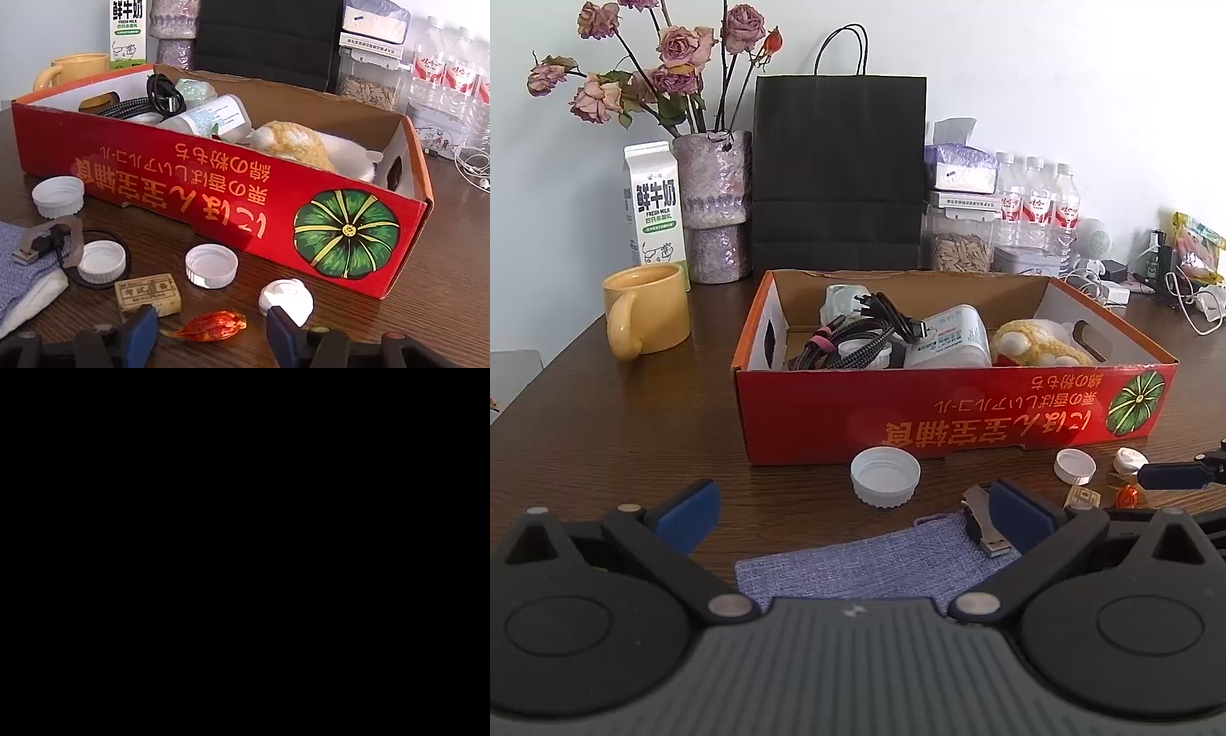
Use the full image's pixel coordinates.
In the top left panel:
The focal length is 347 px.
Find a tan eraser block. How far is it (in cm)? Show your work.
Position in the image: (147, 292)
Edge pixels: (117, 303), (179, 292)
Apparent span = sqrt((179 - 117)^2 + (303 - 292)^2) = 63 px
Actual span: about 3.2 cm
Depth = focal length * actual span / apparent span = 347 * 3.2 / 63 = 17.6 cm
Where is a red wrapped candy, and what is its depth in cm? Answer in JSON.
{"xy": [212, 325], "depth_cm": 15.9}
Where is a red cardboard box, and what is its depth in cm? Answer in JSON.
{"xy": [166, 184], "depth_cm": 21.9}
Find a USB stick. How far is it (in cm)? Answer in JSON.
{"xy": [40, 245], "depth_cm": 18.0}
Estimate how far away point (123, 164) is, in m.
0.23
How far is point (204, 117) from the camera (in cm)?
25.0
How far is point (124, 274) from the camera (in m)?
0.19
